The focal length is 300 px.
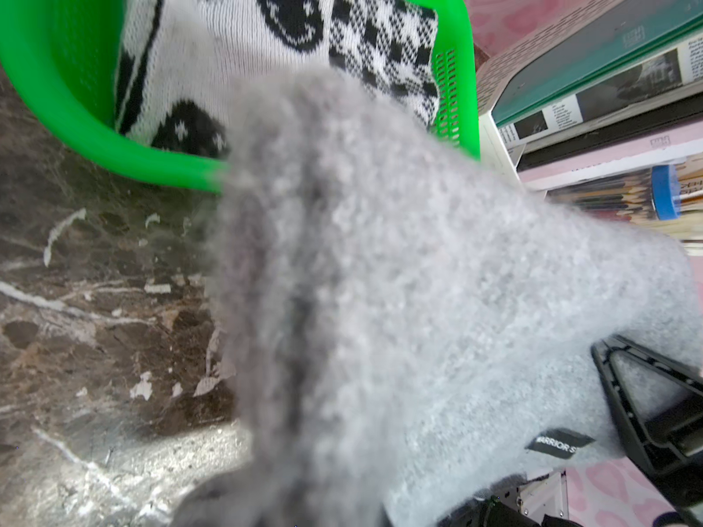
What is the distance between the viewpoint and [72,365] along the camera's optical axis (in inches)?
7.17

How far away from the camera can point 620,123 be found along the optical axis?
365mm

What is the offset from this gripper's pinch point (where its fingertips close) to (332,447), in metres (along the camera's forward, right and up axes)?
(-0.027, 0.005, 0.011)

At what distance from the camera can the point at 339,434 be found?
0.069 m

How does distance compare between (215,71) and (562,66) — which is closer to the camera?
(215,71)

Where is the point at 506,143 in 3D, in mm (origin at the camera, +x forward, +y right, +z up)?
(433, 213, 156)

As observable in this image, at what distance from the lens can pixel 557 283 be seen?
0.108 m

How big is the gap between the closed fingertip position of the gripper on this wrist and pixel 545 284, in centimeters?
8.5

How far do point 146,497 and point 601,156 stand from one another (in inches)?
21.82

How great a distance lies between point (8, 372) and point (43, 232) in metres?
0.084

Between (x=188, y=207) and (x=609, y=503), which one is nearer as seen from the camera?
(x=188, y=207)

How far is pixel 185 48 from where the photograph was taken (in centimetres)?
18.7

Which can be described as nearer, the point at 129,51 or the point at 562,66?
the point at 129,51

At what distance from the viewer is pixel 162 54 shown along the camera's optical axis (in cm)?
17.7

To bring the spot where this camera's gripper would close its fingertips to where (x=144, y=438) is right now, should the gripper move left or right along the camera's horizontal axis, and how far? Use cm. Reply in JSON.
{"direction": "left", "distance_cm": 14.5}

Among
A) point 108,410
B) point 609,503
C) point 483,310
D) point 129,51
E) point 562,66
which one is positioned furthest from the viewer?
point 609,503

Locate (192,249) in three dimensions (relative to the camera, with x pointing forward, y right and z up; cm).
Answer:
(23.4, -13.3, 1.1)

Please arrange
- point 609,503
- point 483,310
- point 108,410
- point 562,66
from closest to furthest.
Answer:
point 483,310
point 108,410
point 562,66
point 609,503

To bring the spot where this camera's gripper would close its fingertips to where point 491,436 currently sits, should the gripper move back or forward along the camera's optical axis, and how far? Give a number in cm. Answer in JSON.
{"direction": "forward", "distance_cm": 8.0}

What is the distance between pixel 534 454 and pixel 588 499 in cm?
62.4

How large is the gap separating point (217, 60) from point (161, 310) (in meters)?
0.180

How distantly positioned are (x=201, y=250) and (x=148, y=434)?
13.6 centimetres

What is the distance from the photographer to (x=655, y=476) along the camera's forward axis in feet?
0.625

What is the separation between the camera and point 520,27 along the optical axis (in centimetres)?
57.7

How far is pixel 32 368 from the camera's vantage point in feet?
0.557

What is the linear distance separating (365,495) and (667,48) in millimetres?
423

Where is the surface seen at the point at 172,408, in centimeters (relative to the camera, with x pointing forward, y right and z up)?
(21.8, -14.0, -10.6)
